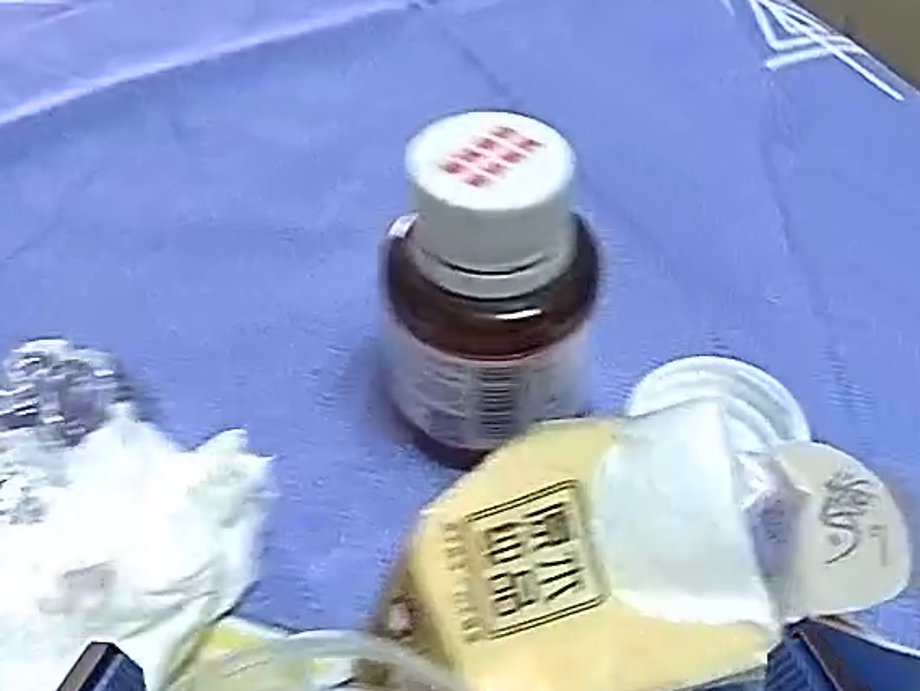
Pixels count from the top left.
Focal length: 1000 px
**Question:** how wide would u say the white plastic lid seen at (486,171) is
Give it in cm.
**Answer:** I'd estimate 2.9 cm.

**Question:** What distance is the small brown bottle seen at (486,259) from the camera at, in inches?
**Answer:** It's roughly 7.2 in from the lens.

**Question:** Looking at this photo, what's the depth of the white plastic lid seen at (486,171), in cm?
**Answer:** 18.1 cm or so.

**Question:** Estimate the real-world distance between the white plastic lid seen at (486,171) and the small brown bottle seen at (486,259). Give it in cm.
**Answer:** It comes to 1.6 cm.

